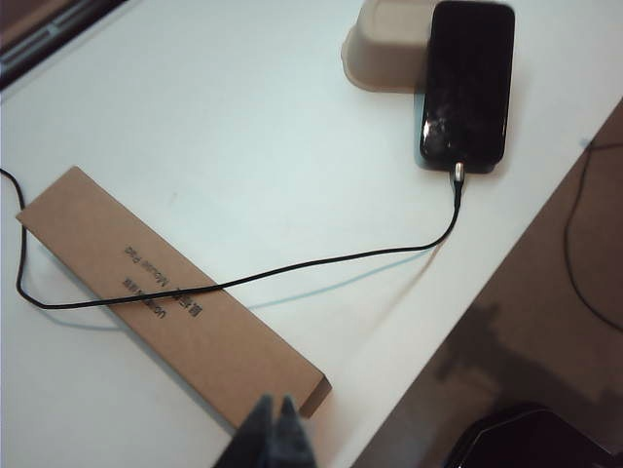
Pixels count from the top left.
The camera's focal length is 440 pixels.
Where is the dark phone seen at (470, 46) relative to my fingertips, in my own frame? Roughly is fine.
Answer: Along the gripper's own axes, the dark phone seen at (470, 46) is offset from the fingertips by 16 centimeters right, 3 centimeters up and 42 centimeters forward.
